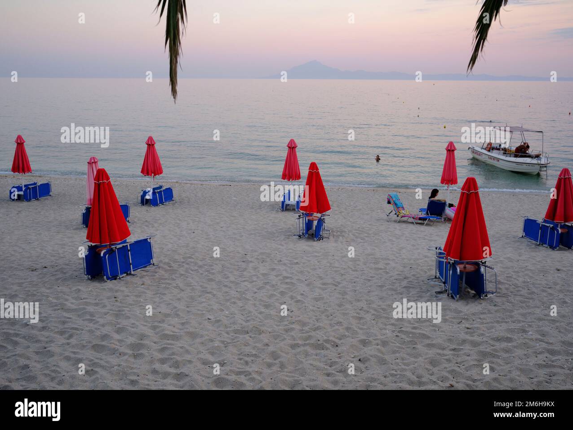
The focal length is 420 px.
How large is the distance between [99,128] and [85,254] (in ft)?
169

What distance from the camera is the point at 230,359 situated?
572 centimetres

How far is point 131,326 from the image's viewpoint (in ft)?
21.6

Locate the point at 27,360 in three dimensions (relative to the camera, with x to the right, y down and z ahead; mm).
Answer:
(-3400, 1916, 5488)

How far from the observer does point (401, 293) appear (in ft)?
26.5

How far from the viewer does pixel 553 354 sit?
5.83m

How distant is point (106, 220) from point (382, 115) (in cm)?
7043

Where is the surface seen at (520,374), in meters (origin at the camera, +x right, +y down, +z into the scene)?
(2.99, 2.04, 5.37)

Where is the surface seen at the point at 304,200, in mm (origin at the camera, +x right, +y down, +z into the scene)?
(481, -400, 11502)

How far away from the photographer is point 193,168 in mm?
31498

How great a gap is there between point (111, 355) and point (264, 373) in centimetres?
213

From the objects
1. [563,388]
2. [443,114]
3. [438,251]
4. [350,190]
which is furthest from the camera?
[443,114]

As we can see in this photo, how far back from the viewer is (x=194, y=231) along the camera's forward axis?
12.4 m

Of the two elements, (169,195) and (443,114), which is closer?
(169,195)

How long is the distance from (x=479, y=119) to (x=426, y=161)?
39734mm

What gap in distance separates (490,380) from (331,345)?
2.11m

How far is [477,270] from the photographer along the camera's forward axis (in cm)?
783

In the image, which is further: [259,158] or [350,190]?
[259,158]

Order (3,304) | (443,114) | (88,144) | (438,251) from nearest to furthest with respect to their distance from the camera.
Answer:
(3,304), (438,251), (88,144), (443,114)

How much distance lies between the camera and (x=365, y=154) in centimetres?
3697

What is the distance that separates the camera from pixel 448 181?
1364 centimetres

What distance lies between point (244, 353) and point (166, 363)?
3.47 feet

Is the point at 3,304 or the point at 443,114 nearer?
the point at 3,304
